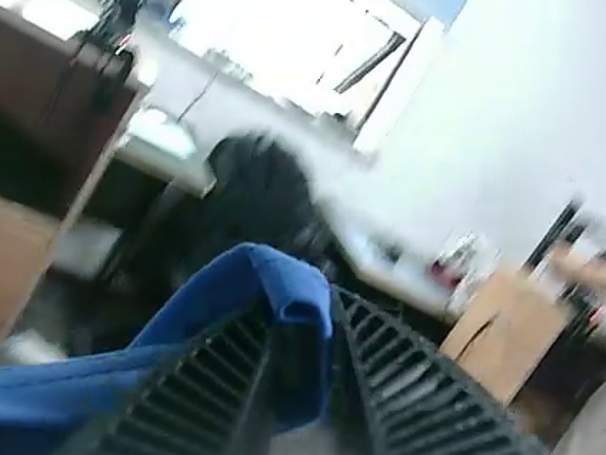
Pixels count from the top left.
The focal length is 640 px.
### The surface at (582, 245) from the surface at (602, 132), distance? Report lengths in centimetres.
87.9 cm

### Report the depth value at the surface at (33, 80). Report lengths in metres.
1.352 m

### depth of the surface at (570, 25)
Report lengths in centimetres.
253.0 cm

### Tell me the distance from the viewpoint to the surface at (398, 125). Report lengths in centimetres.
254.8 cm

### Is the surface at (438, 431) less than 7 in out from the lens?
yes

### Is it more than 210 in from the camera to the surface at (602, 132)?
no

